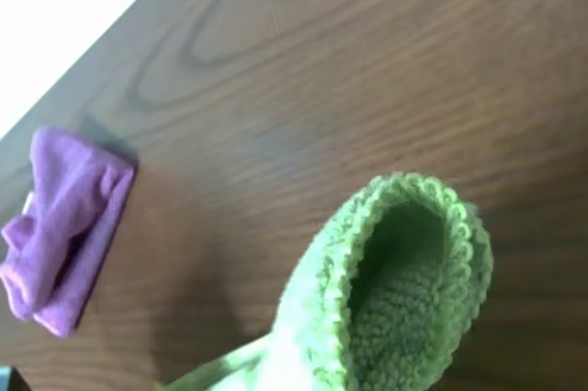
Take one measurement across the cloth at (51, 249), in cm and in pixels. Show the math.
Physical size ≈ 14.0 cm
Edge pixels: (29, 317), (88, 142)
Apparent size = √((88 − 29)² + (317 − 142)²) = 185 px
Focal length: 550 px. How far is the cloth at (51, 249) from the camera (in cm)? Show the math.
Distance from the camera = focal length × physical size ÷ apparent size = 550 × 14.0 ÷ 185 = 41.6 cm
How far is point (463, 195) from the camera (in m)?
0.21
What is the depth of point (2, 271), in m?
0.40
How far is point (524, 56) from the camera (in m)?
0.20
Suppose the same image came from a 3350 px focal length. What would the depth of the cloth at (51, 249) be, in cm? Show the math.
Distance from the camera = focal length × physical size ÷ apparent size = 3350 × 14.0 ÷ 185 = 253.5 cm
